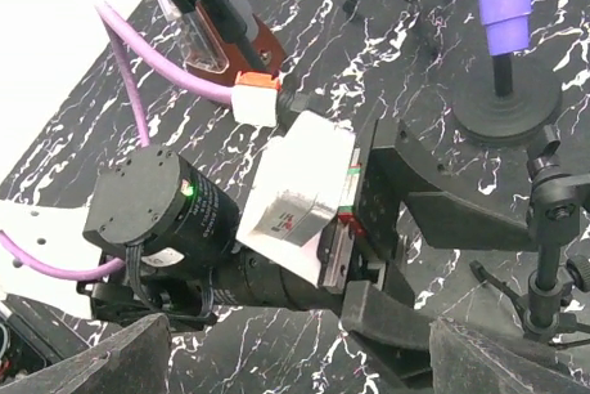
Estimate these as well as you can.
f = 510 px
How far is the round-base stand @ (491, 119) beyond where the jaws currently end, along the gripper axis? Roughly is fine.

The along-axis distance from the fingertips to the round-base stand @ (491, 119) works out to 36 cm.

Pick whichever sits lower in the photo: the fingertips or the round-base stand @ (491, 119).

In the photo, the fingertips appear lower than the round-base stand @ (491, 119).

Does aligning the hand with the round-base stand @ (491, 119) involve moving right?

Yep

